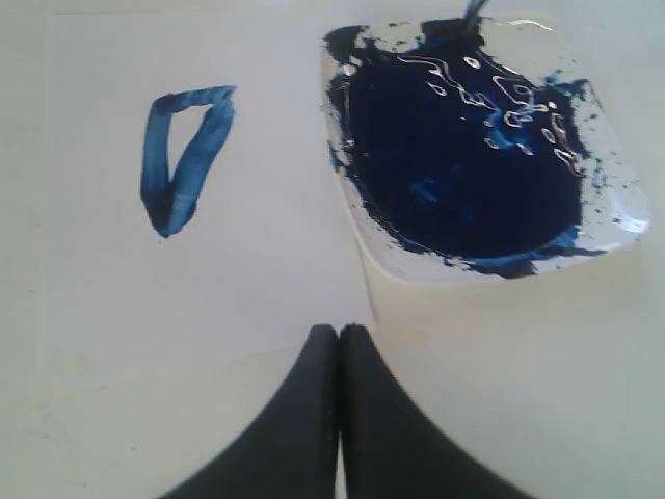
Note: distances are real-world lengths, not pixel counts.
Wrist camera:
Question: Can you measure the spot at pixel [485, 449] to the spot at pixel [235, 337]? Round it.
Answer: Estimated: 17 centimeters.

Question: Can you measure the spot at pixel [432, 40] to the spot at pixel [48, 46]? Round it.
Answer: Estimated: 31 centimeters.

Question: Can you measure the spot at pixel [133, 178] to the spot at pixel [131, 99]? Round it.
Answer: Estimated: 7 centimeters.

Question: what is distance of the spot at pixel [48, 46] to the camera
Round it.
Answer: It's roughly 41 centimeters from the lens.

Question: what depth is the spot at pixel [485, 449] at
Round it.
Answer: The depth is 32 centimeters.

Question: Tell me the distance from the viewpoint to the spot at pixel [432, 40]. Round it.
Answer: Maybe 43 centimeters.

